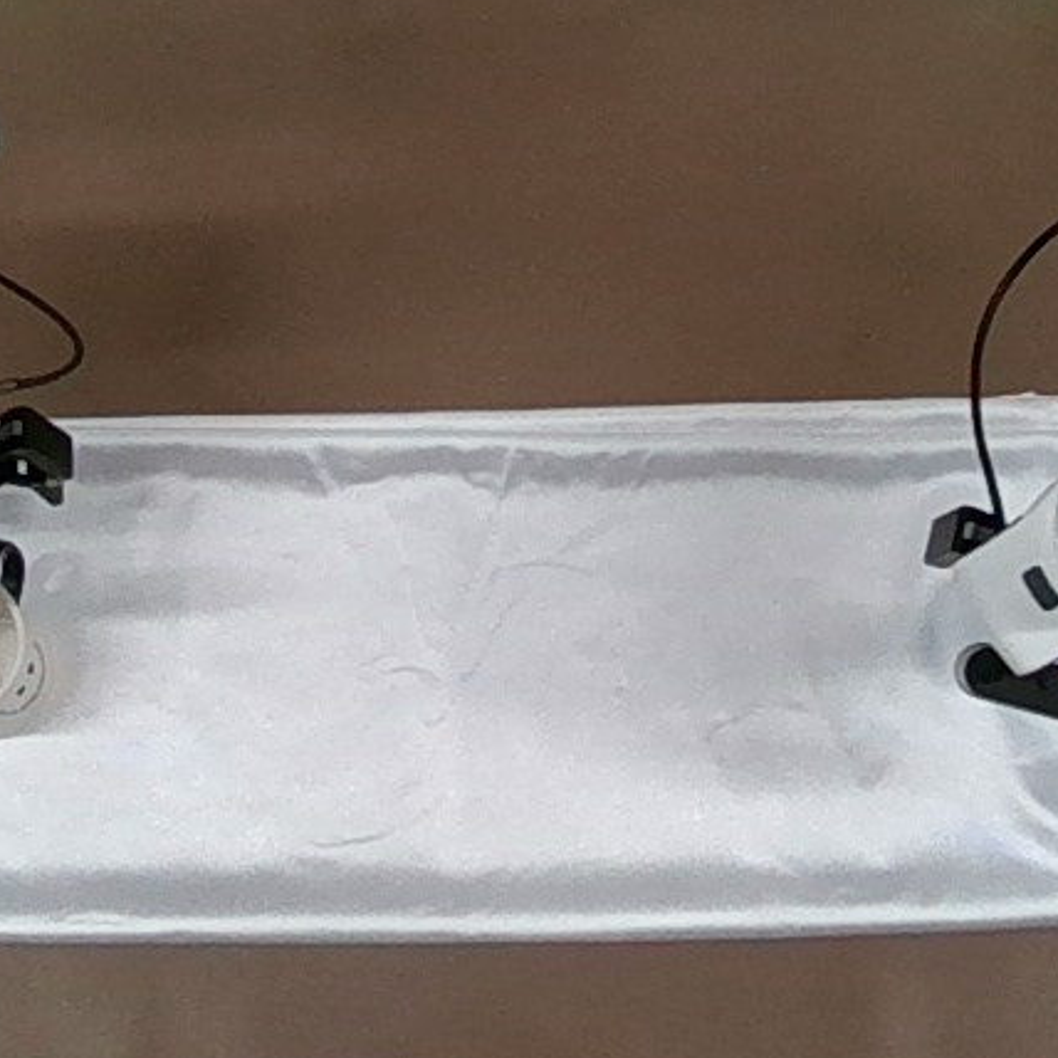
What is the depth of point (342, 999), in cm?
100.2
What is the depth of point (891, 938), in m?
0.999
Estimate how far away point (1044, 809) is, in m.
1.011
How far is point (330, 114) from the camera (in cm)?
121.6
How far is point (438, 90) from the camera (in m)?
1.212
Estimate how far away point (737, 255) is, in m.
1.164
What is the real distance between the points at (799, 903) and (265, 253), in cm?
57.8
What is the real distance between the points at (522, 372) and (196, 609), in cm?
27.6
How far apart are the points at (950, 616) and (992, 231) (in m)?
0.290
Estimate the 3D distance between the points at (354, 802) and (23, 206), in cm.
50.3
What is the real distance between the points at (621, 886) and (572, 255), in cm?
43.7
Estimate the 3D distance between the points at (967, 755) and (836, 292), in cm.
33.2
